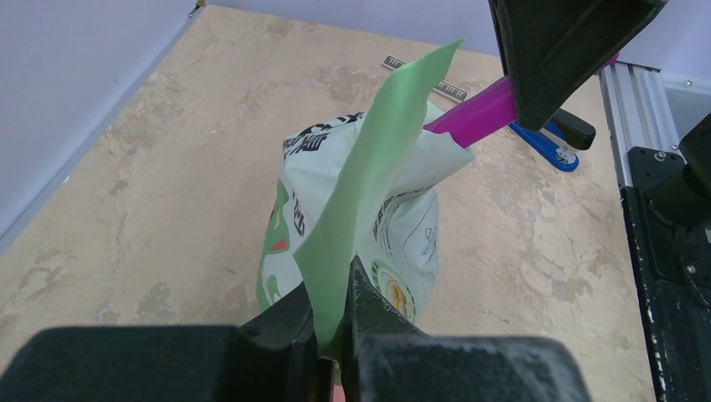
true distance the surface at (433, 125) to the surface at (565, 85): 74mm.
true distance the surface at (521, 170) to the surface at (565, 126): 76mm.
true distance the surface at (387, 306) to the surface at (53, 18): 566mm.
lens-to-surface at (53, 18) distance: 431mm.
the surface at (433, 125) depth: 226mm.
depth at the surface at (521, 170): 491mm.
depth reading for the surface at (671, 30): 555mm.
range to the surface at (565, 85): 183mm.
